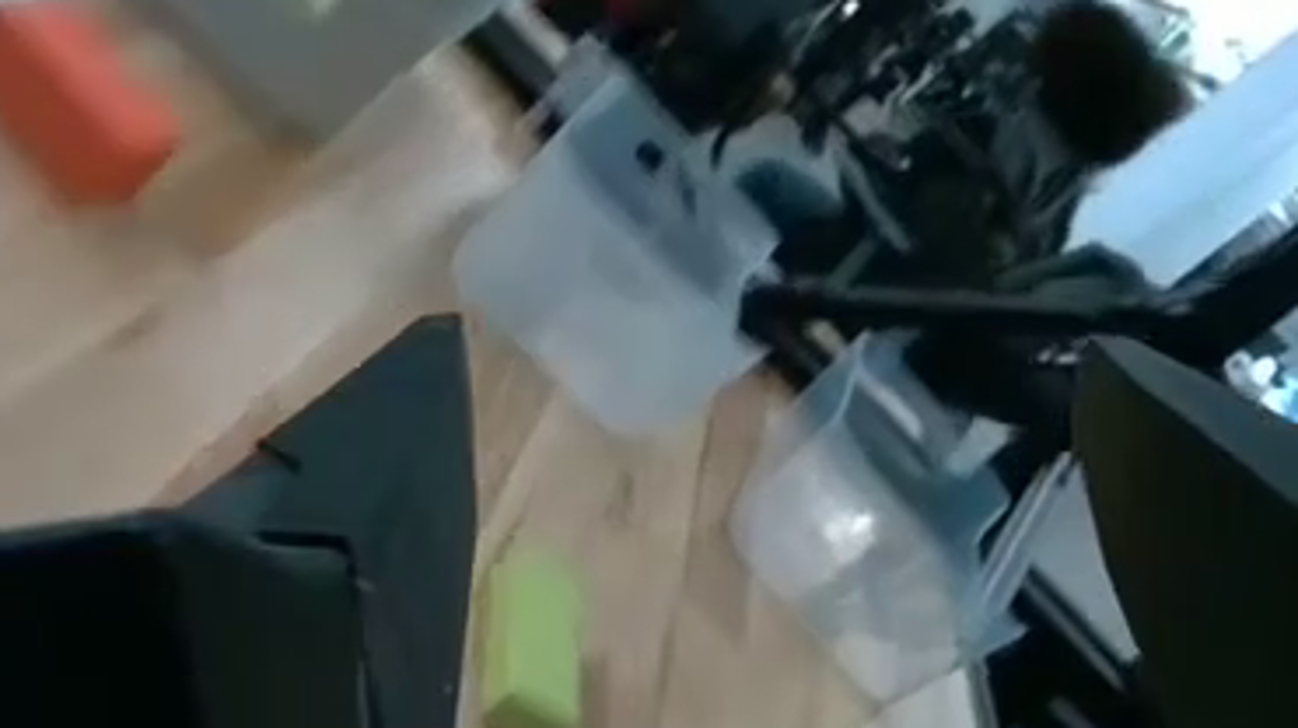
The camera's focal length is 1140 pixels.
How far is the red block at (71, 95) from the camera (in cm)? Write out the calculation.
Actual size: about 4.1 cm
Edge pixels: (19, 145), (116, 54)
Size in the image = sqrt((116 - 19)^2 + (145 - 54)^2) = 133 px
Distance = focal length * actual size / size in the image = 1140 * 4.1 / 133 = 35.1 cm
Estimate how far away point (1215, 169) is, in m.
3.855
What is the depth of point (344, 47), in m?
0.473
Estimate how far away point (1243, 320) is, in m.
0.762
